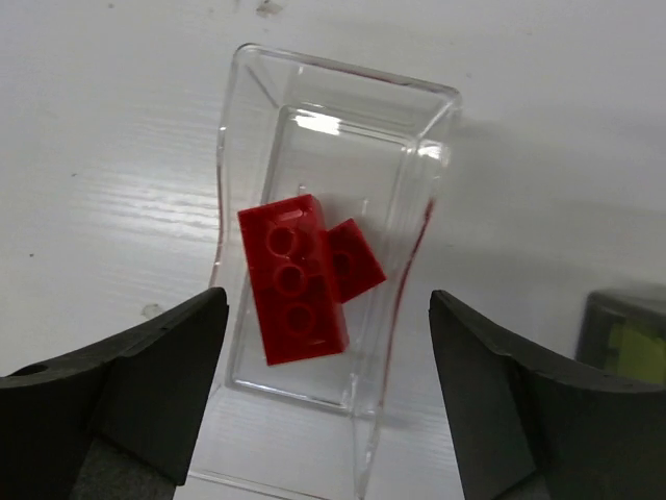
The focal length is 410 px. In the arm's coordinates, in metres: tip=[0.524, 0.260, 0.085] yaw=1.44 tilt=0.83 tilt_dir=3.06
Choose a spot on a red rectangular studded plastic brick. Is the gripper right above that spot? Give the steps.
Red rectangular studded plastic brick: at (285, 240)
Where the gripper would land: (329, 293)
Error right in the picture ≈ -0.018 m
Error up in the picture ≈ 0.021 m
Picture right, in the arm's axes = (cos(yaw), sin(yaw)) = (cos(1.44), sin(1.44)) = (0.130, 0.991)
Picture up, in the arm's axes = (-sin(yaw), cos(yaw)) = (-0.991, 0.130)
Move = error right · picture right + error up · picture up = -0.018 · (0.130, 0.991) + 0.021 · (-0.991, 0.130) = (-0.023, -0.015) m
New position = tip + move = (0.524, 0.260) + (-0.023, -0.015) = (0.501, 0.245) m
Distance to move = √((-0.023)² + (-0.015)²) = 0.027 m
Lined up (within 0.02 m)? 0.027 ≥ 0.02, so no
